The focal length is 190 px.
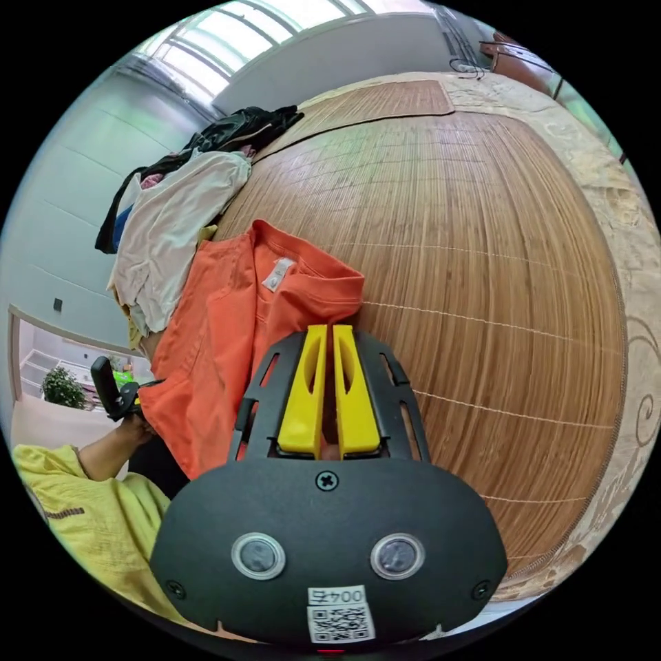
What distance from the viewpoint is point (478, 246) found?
0.147 m

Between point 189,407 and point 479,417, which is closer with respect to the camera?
point 479,417

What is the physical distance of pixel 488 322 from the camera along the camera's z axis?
13.1cm

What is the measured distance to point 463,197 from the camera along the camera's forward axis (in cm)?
16.4

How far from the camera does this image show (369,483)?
0.044 meters

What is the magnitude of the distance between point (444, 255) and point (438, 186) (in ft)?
0.380

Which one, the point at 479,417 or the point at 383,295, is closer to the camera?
the point at 479,417

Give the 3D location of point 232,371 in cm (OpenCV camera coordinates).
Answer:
(-12.7, 4.6, 22.3)

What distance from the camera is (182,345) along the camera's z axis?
13.18 inches

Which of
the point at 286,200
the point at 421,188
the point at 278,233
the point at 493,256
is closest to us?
the point at 493,256

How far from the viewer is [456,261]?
15.6cm

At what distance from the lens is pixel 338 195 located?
25.2cm

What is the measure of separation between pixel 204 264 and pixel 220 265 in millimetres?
89

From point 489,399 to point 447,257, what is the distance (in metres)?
0.134

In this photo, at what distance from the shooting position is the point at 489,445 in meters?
0.106

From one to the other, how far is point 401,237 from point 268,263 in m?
0.185

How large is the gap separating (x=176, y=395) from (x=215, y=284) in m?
0.224

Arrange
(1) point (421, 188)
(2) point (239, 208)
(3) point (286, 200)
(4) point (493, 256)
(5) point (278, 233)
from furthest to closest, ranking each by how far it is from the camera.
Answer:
(2) point (239, 208)
(3) point (286, 200)
(5) point (278, 233)
(1) point (421, 188)
(4) point (493, 256)

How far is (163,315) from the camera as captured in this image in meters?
0.447

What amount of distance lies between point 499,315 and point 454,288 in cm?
4.8

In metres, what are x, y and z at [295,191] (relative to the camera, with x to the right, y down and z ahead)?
(-0.071, -0.280, 0.309)

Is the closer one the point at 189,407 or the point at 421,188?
the point at 421,188

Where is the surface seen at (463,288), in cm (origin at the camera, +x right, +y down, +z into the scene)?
(11.9, -4.3, 14.8)
